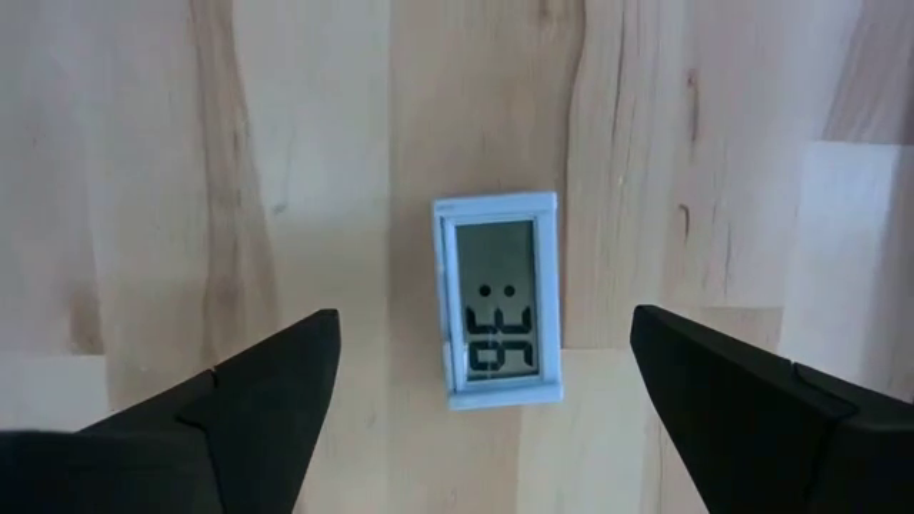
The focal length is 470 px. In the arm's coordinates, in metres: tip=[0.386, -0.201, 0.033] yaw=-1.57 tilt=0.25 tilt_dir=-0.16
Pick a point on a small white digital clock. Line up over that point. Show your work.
Small white digital clock: pixel (497, 303)
Going straight down, the gripper lands at: (487, 308)
Offset right in the image ≈ 0.003 m
Offset up in the image ≈ 0.002 m
Image right, in the arm's axes = (cos(yaw), sin(yaw)) = (cos(-1.57), sin(-1.57)) = (0.001, -1.000)
Image up, in the arm's axes = (-sin(yaw), cos(yaw)) = (1.000, 0.001)
Move = offset right × image right + offset up × image up = 0.003 × (0.001, -1.000) + 0.002 × (1.000, 0.001) = (0.002, -0.003) m
New position = tip + move = (0.386, -0.201) + (0.002, -0.003) = (0.388, -0.204) m
Distance to move = √(0.002² + (-0.003)²) = 0.004 m
Already lined up (within 0.02 m)? 0.004 < 0.02, so yes
